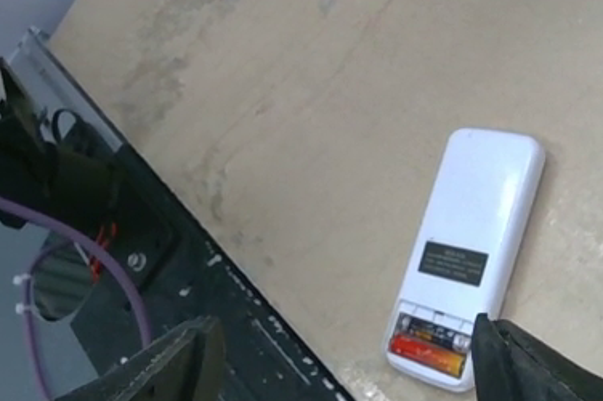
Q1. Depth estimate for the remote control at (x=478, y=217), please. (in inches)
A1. It's 13.9in away.

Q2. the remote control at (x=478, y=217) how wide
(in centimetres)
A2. It measures about 5.3cm.

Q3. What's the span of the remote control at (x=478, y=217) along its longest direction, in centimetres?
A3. Somewhere around 13.3cm.

